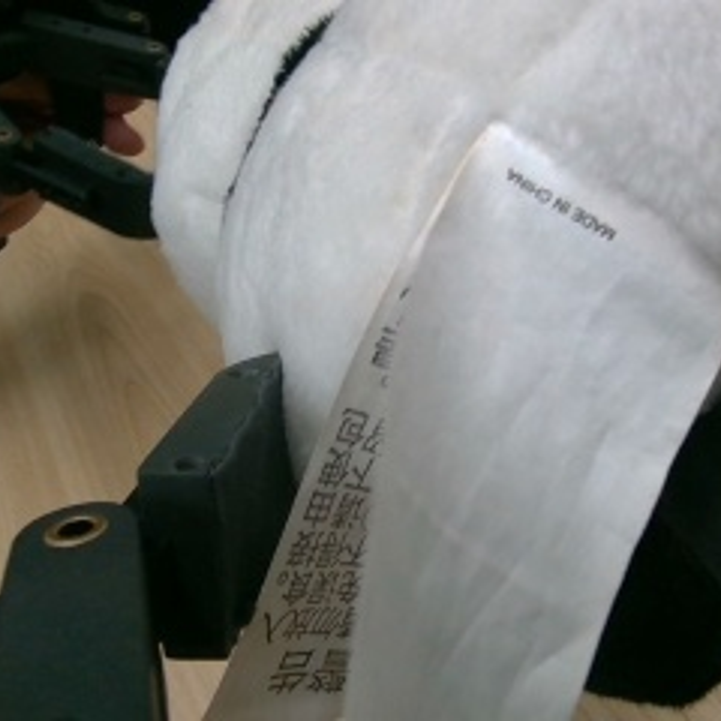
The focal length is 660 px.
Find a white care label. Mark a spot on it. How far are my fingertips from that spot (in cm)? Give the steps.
Where the fingertips would meet: pixel (479, 398), depth ~ 11.2 cm
White care label: pixel (506, 428), depth ~ 6.9 cm
Forward = object depth - fingertip depth = 6.9 - 11.2 = -4.3 cm
Right of the fingertips ~ -0.1 cm
Down from the fingertips ~ 0.1 cm
Total distance = sqrt(forward**2 + right**2 + down**2) = sqrt((-4.3)**2 + (-0.1)**2 + 0.1**2) = 4.3 cm
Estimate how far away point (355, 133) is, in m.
0.10
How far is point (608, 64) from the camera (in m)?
0.08
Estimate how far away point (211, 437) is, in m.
0.07
